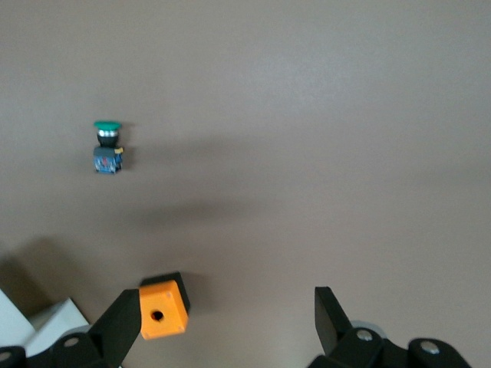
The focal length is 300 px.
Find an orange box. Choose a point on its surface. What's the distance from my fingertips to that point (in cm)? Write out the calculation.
Where the fingertips would meet: at (227, 293), depth ~ 16.4 cm
Orange box: at (164, 314), depth ~ 47.9 cm
Ahead = object depth - fingertip depth = 47.9 - 16.4 = 31.5 cm
Right of the fingertips ~ -12.3 cm
Down from the fingertips ~ 15.1 cm
Straight-line distance = sqrt(ahead**2 + right**2 + down**2) = sqrt(31.5**2 + (-12.3)**2 + 15.1**2) = 37.0 cm
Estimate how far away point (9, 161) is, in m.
0.479
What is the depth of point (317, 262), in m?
0.527
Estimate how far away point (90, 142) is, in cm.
47.3
